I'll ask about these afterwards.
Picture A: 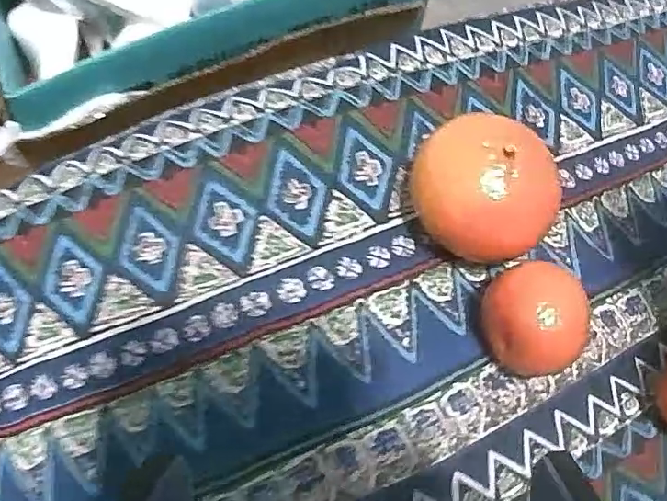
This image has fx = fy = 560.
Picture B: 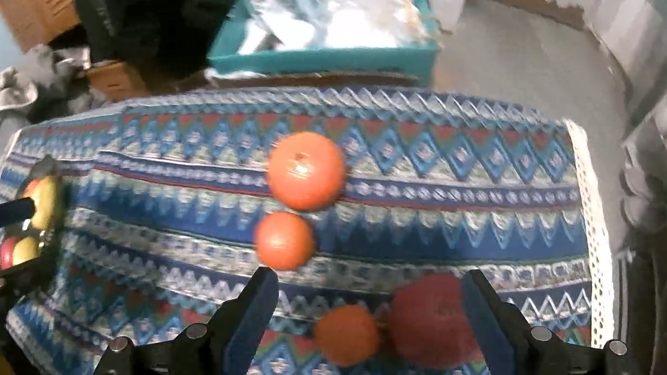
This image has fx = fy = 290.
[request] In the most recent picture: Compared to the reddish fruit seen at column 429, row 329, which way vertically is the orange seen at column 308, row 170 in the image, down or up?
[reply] up
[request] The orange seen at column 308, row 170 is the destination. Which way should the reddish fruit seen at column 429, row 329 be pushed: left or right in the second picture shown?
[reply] left
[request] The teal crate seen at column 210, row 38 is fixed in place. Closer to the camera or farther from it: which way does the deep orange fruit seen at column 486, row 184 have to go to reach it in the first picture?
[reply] farther
